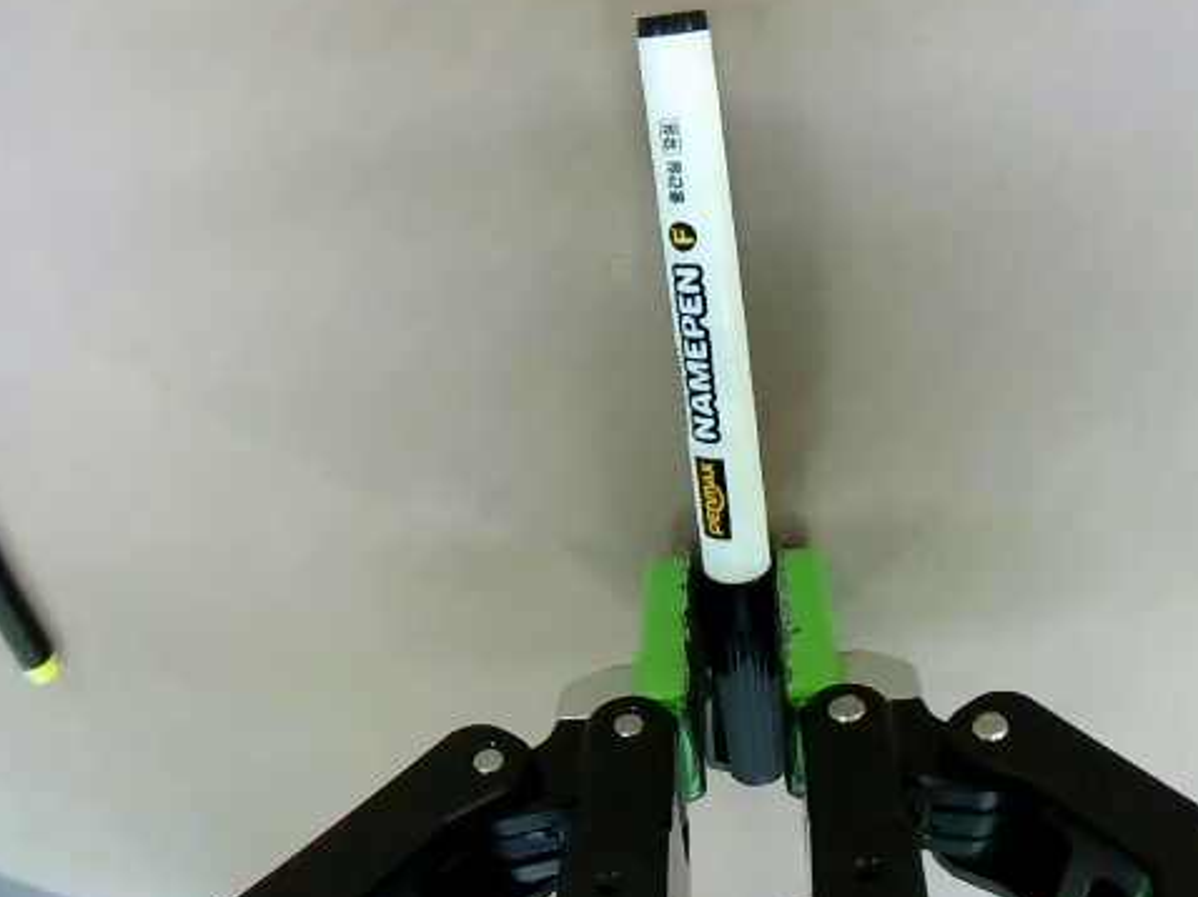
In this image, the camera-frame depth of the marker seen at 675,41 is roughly 11.5 centimeters.
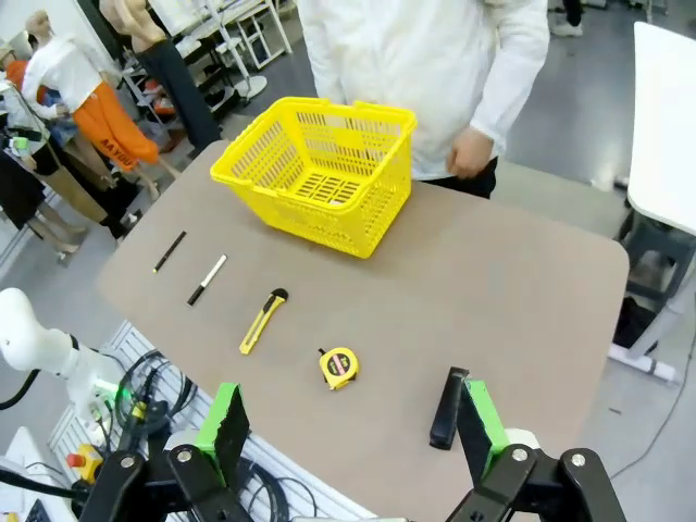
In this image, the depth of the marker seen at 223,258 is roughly 86.2 centimeters.
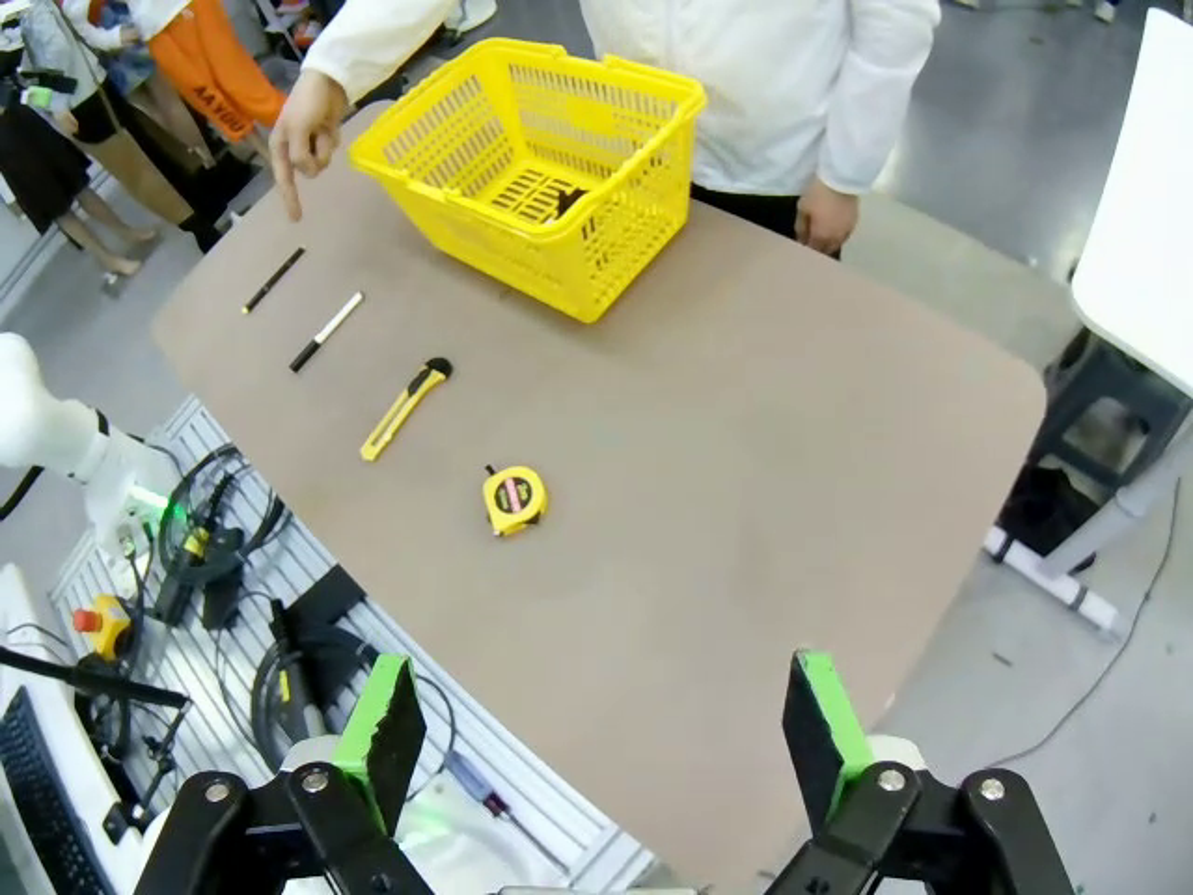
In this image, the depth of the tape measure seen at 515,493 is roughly 64.6 centimeters.
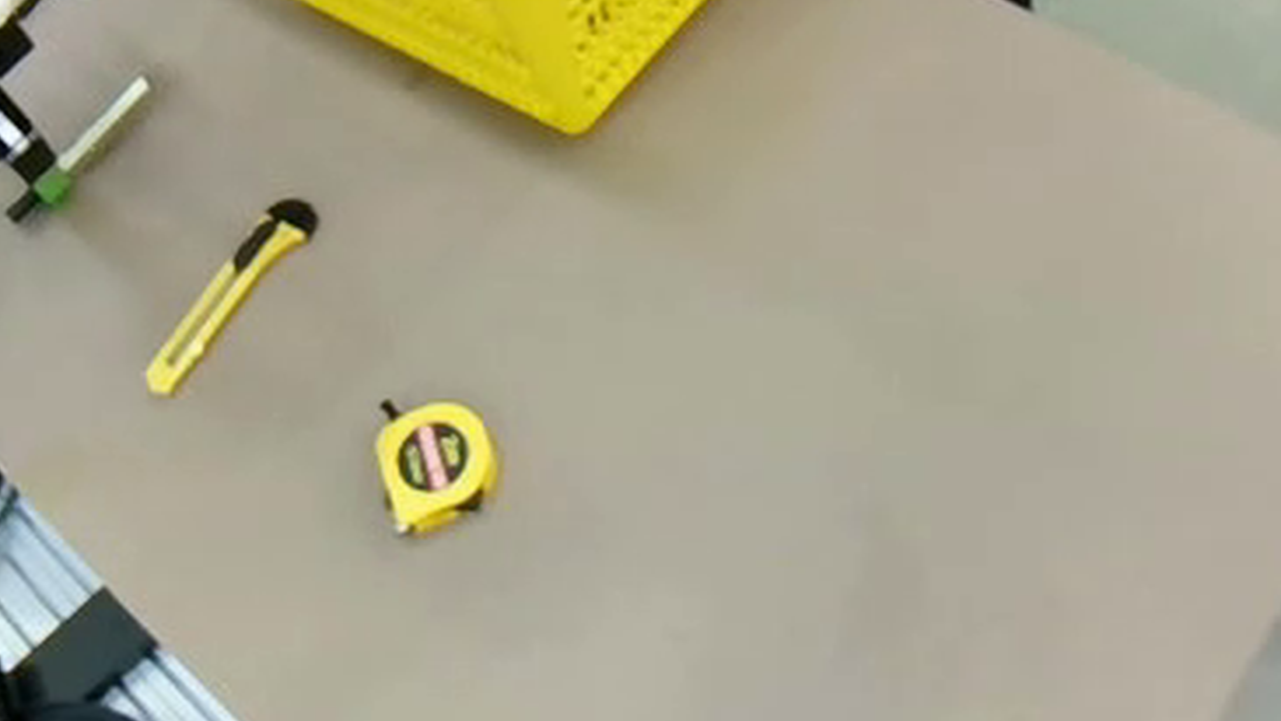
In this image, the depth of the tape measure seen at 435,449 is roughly 64.8 centimeters.
